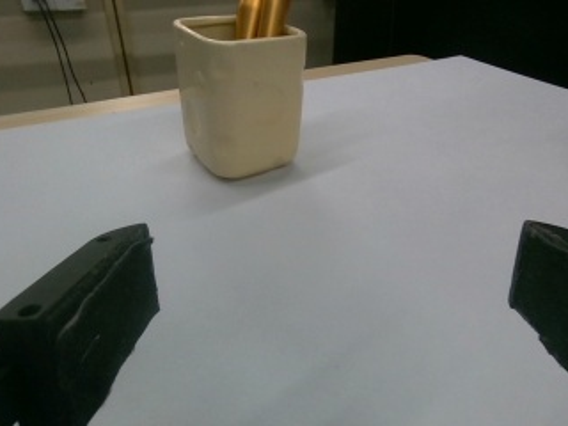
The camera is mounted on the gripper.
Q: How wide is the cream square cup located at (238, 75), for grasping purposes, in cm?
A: approx. 9.5 cm
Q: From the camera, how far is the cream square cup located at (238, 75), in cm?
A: approx. 26.0 cm
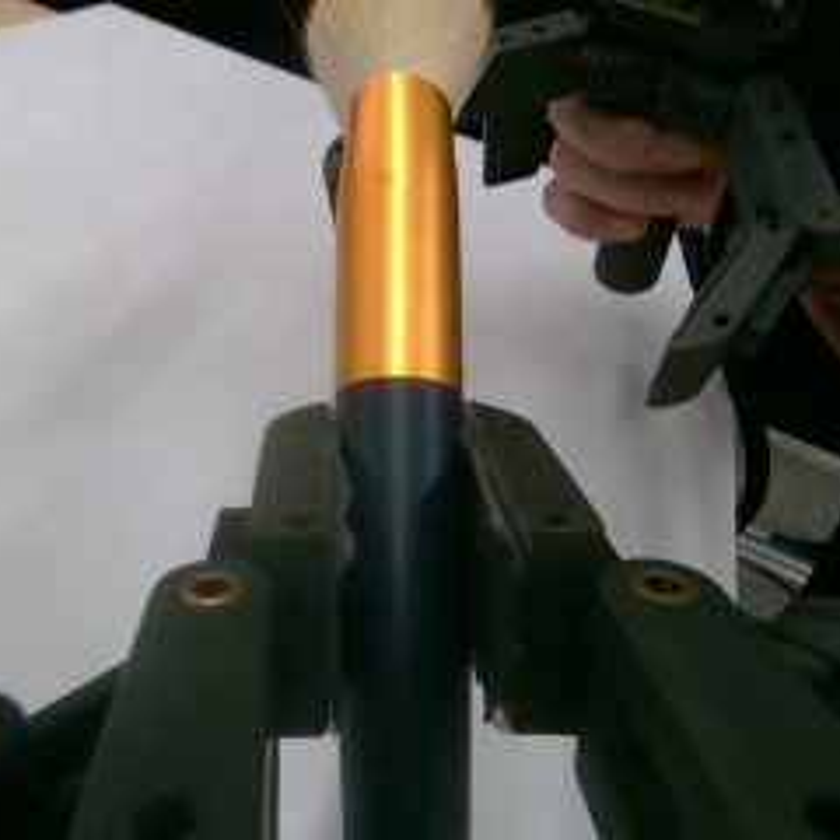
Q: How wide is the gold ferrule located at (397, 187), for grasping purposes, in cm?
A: approx. 1.5 cm
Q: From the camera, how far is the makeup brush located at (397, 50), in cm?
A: approx. 10.2 cm
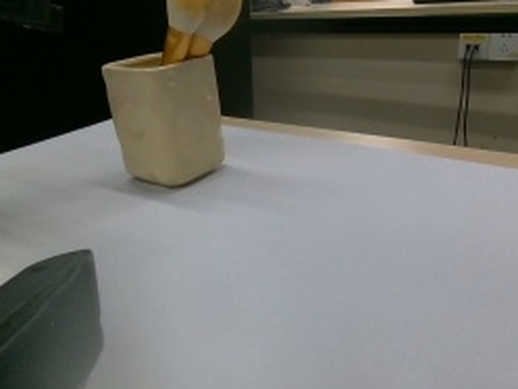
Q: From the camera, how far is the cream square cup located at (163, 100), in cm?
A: approx. 38.0 cm
